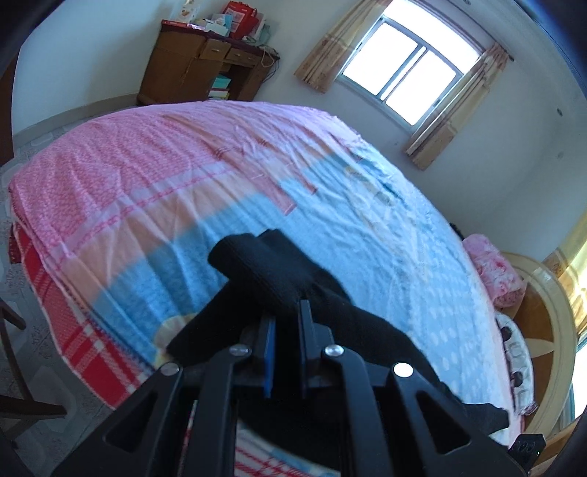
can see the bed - Y.
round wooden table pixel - Not in the image.
